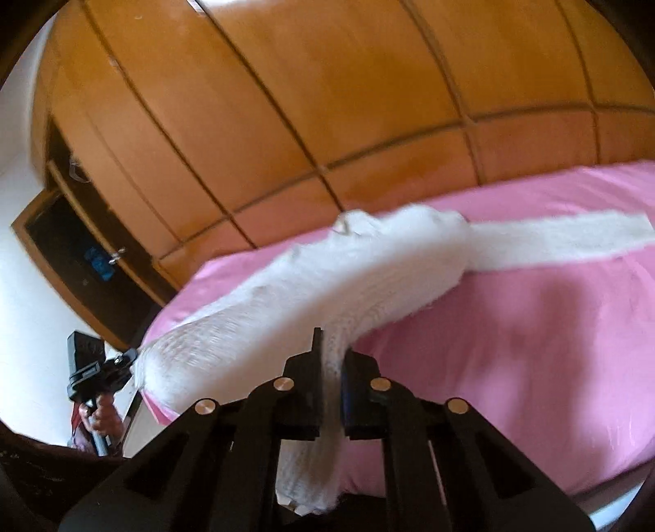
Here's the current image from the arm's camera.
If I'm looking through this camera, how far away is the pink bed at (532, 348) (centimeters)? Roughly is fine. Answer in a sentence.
The pink bed at (532, 348) appears at a camera distance of 20 cm.
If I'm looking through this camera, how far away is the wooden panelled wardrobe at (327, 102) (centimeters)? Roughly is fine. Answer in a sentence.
The wooden panelled wardrobe at (327, 102) appears at a camera distance of 47 cm.
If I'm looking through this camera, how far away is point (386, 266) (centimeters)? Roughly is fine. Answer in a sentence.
Point (386, 266) appears at a camera distance of 40 cm.
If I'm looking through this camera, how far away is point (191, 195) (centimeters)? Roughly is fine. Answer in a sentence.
Point (191, 195) appears at a camera distance of 80 cm.
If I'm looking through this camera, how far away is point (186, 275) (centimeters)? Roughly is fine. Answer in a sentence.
Point (186, 275) appears at a camera distance of 122 cm.
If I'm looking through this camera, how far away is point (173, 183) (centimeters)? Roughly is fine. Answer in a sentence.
Point (173, 183) appears at a camera distance of 77 cm.
